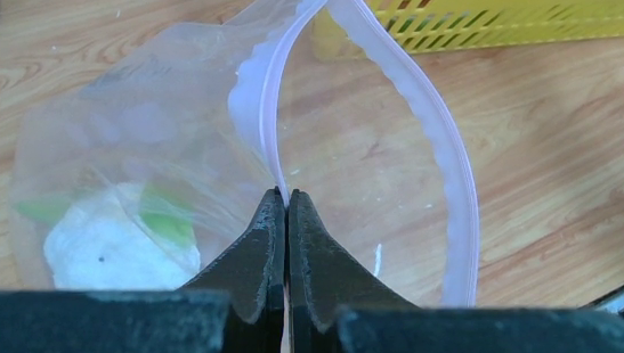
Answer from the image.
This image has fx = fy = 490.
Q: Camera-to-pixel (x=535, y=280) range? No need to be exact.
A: I'd say 46 centimetres.
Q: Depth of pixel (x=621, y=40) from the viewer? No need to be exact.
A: The camera is 53 centimetres from pixel (x=621, y=40).
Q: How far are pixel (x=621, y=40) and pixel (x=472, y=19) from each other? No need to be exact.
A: Around 24 centimetres.
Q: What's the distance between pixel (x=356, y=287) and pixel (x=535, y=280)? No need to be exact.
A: roughly 43 centimetres
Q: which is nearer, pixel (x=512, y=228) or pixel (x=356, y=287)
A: Pixel (x=356, y=287) sits closer.
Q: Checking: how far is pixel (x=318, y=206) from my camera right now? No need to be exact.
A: Estimated at 44 centimetres.
